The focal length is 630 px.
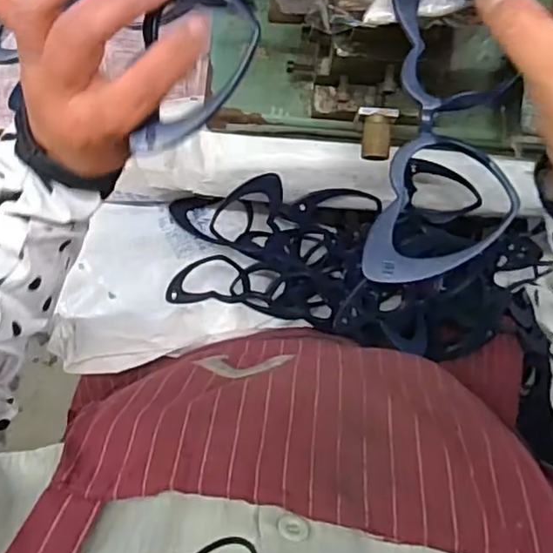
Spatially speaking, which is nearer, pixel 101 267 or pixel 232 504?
pixel 232 504

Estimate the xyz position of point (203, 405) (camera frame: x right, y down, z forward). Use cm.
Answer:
(-3.6, 5.9, 30.7)

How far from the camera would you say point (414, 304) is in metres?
0.528

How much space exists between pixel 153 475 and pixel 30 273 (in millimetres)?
129

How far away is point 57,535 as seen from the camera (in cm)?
24.9

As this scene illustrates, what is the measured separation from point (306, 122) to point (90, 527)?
0.951 feet

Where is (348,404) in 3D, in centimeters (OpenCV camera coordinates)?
(3.4, 6.1, 32.6)

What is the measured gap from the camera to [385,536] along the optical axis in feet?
0.898

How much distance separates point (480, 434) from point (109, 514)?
18.0 centimetres

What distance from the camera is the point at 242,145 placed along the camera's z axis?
47.4cm

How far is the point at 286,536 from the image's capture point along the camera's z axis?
0.266 meters

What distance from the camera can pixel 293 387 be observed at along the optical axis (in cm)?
32.7

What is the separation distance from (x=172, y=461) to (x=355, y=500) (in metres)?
0.079

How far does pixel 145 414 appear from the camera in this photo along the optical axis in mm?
303

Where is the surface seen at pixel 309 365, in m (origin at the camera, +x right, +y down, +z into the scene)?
(0.016, 0.045, 0.350)

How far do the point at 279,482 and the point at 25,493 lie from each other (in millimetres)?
110

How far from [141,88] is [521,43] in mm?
155

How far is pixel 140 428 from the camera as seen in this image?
0.294 m

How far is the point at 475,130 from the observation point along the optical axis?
43.9cm
